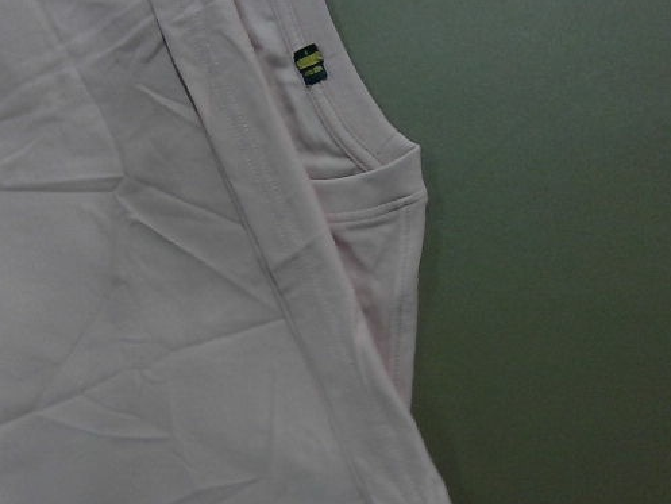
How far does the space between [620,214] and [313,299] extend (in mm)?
137

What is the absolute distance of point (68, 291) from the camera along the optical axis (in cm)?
31.6

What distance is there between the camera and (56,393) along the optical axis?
1.047ft

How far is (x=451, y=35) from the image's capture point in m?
0.276

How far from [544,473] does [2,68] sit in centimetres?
32.9

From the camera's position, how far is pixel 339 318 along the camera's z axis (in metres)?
0.286

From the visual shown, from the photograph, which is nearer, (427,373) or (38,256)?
(427,373)

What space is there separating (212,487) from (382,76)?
21.2 cm

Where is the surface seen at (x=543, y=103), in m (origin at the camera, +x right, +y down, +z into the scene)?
(0.090, -0.064, 0.270)

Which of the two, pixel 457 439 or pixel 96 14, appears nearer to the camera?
pixel 457 439

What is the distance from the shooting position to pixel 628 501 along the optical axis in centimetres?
26.9

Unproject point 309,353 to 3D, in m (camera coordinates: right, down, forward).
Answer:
(-0.012, 0.047, 0.291)

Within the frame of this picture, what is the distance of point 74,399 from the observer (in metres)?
0.317

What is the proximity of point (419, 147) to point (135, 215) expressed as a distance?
0.142 meters

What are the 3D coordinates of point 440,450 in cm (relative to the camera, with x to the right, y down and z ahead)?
(4.7, 8.8, 28.3)

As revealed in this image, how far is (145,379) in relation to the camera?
1.014ft

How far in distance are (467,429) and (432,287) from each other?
0.209 feet

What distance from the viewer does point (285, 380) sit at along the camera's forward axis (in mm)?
296

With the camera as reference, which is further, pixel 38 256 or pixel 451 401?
pixel 38 256

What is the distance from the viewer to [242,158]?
293mm

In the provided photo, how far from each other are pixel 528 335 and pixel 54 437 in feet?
0.787
